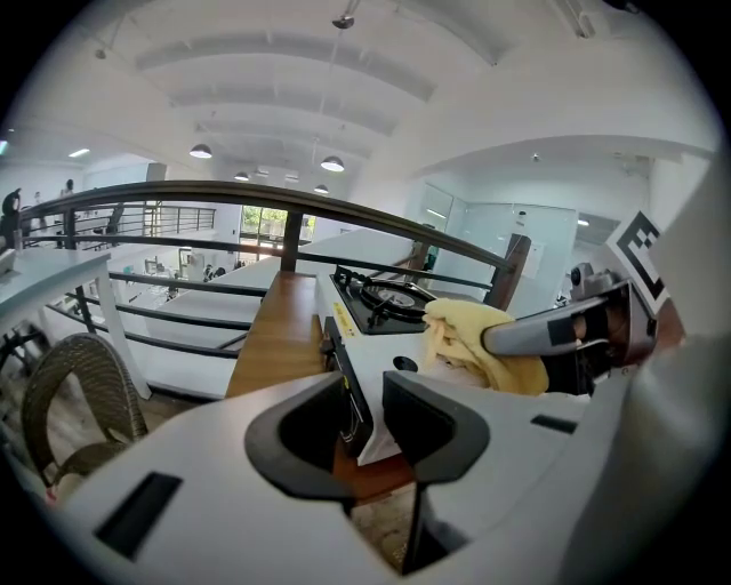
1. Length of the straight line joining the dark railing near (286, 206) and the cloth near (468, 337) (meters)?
0.66 metres.
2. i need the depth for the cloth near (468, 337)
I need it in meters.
0.14 metres.
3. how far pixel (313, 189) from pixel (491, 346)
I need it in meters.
7.04 metres.
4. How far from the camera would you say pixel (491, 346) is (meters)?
0.13 metres.
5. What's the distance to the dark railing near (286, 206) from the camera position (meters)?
0.56 metres.
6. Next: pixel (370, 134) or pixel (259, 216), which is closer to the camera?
Pixel (370, 134).
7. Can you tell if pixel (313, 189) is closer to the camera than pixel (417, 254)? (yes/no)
No.
